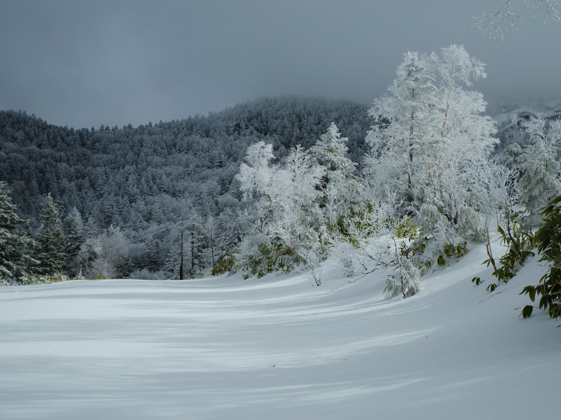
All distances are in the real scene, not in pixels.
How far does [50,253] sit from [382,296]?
41328 millimetres

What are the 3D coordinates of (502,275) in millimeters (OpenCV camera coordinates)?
(4117, 1220, 6305)

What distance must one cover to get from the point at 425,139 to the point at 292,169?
1104 cm

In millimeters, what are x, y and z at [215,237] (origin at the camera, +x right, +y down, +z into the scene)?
(-10610, 4564, 57382)

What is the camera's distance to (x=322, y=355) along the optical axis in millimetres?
4525

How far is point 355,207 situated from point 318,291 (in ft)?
35.4

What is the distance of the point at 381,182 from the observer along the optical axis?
16.7m

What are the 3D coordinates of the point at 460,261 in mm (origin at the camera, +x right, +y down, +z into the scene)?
(5269, 1510, 9973)

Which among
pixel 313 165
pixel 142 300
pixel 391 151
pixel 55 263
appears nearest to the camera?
pixel 142 300

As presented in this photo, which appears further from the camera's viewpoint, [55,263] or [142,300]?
[55,263]

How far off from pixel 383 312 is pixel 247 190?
1898 cm

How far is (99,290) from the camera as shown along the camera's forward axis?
13.3 m

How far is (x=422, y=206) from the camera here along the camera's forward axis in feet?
40.2

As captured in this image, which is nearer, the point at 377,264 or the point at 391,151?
the point at 377,264

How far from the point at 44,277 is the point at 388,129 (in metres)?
24.7

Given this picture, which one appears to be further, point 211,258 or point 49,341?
point 211,258

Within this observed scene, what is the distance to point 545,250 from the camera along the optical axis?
3.80m

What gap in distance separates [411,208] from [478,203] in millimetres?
4132

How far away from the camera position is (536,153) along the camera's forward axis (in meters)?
16.6

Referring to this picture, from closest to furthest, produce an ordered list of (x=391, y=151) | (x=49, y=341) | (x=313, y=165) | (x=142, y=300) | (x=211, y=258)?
(x=49, y=341)
(x=142, y=300)
(x=391, y=151)
(x=313, y=165)
(x=211, y=258)

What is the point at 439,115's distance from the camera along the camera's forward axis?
1567cm

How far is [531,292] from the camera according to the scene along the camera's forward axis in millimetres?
3578

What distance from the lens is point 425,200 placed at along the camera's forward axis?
1506cm
